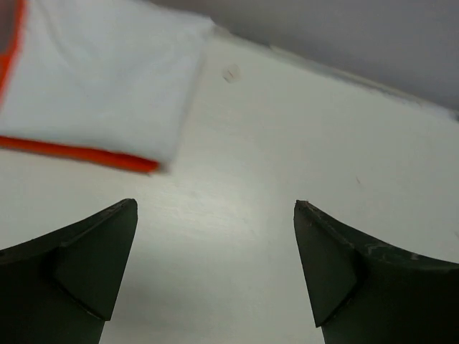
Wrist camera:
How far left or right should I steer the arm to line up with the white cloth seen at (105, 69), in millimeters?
About 148mm left, I think.
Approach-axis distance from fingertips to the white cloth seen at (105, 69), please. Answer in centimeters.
24.7cm.
